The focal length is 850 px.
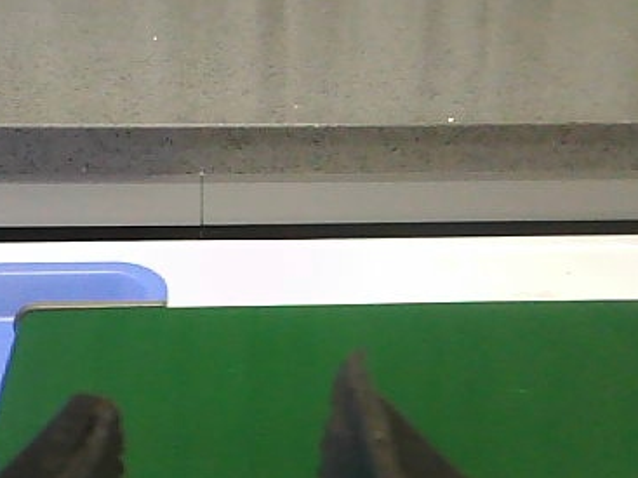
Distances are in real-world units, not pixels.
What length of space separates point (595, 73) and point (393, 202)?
8.13 inches

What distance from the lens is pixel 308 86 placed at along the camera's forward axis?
66.6cm

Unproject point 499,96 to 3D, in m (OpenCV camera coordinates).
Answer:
(0.136, -0.108, 0.670)

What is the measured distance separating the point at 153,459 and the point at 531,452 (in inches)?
6.38

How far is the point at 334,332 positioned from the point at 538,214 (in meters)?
0.287

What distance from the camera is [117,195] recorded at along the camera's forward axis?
615mm

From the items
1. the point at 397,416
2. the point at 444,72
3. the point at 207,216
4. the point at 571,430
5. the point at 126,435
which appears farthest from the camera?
the point at 444,72

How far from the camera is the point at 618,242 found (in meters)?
0.670

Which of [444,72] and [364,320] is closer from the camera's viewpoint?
[364,320]

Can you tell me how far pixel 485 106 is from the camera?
0.652 m

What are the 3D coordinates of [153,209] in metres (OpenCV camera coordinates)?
(-0.123, -0.022, 0.626)

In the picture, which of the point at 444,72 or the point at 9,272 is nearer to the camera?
the point at 9,272

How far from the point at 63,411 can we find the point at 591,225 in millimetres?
625

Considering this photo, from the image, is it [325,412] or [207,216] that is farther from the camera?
[207,216]

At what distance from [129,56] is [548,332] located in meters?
0.418

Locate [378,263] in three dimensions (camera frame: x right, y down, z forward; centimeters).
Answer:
(4.3, 1.8, 62.8)

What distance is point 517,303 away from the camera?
1.555 ft

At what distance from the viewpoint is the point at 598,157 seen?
2.129 feet

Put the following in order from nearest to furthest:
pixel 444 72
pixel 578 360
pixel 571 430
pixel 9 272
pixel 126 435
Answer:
pixel 126 435, pixel 571 430, pixel 578 360, pixel 9 272, pixel 444 72

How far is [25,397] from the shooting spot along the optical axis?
0.388 metres

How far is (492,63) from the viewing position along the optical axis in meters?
0.730

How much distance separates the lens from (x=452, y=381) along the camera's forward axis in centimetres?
41.6

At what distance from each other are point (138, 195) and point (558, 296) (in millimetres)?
304
